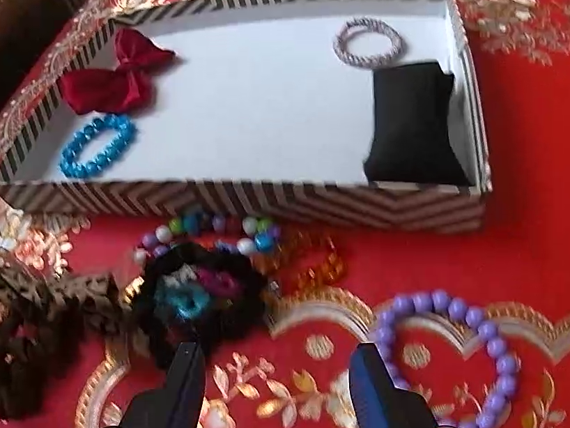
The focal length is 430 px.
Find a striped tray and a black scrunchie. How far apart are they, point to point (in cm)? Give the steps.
Striped tray: pixel (411, 207), depth ≈ 19.4 cm
Black scrunchie: pixel (221, 323), depth ≈ 20.3 cm
Offset across the image ≈ 10.5 cm
Depth offset = 20.3 - 19.4 = 0.9 cm
Distance = √(offset across the image² + depth offset²) = √(10.5² + 0.9²) = 10.5 cm
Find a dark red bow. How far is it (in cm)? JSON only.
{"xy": [120, 90], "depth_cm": 32.4}
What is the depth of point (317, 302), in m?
0.208
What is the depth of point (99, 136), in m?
0.320
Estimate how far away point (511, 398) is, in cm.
15.9
